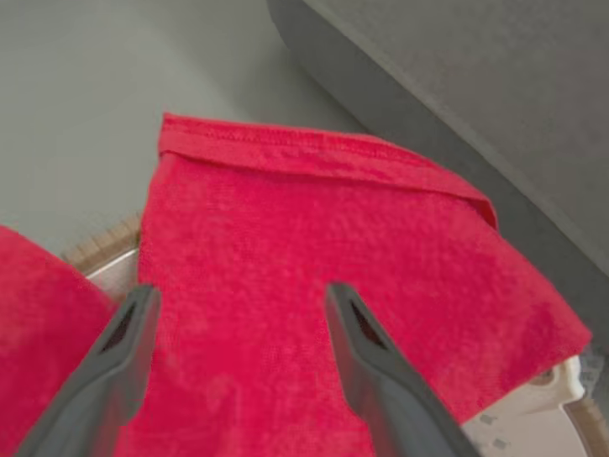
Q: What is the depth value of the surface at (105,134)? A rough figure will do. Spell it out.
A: thirty-six centimetres
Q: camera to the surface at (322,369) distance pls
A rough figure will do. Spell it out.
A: sixteen centimetres
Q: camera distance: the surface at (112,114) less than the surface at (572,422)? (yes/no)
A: no
